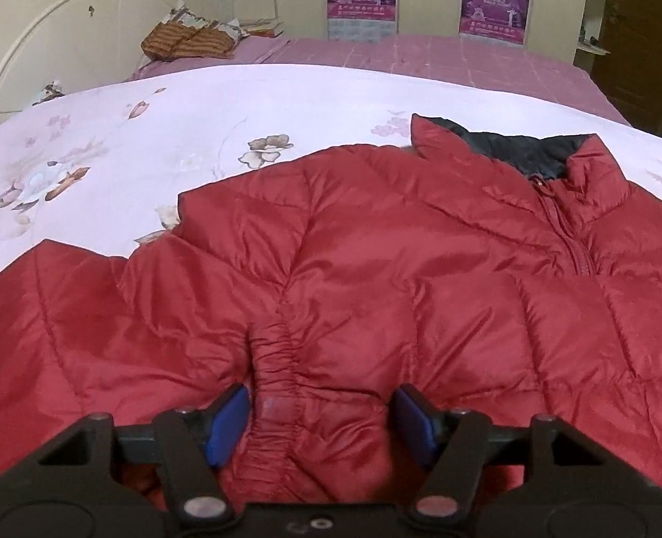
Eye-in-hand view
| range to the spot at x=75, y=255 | 0.182 m |
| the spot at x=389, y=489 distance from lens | 0.120 m |
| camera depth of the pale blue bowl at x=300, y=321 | pale blue bowl not found |
